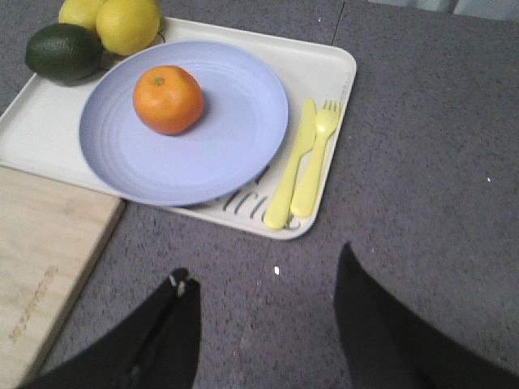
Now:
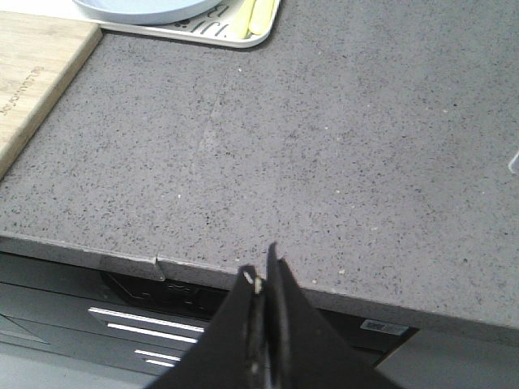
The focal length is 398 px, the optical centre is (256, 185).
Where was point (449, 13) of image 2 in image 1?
out of view
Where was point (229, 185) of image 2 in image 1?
out of view
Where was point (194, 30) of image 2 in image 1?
[227, 205]
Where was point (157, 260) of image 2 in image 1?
out of view
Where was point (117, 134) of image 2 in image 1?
hidden
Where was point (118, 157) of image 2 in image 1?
out of view
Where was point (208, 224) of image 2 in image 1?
out of view
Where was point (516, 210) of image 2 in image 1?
out of view
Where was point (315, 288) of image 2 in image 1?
out of view
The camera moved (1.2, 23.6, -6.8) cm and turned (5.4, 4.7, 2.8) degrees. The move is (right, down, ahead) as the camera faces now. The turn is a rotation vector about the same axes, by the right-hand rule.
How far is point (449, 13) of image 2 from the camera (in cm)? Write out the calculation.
Match in image 1: out of view, so can't triangulate
Depth ≈ 48.6 cm
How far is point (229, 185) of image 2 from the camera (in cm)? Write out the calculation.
Match in image 1: out of view, so can't triangulate
Depth ≈ 34.1 cm
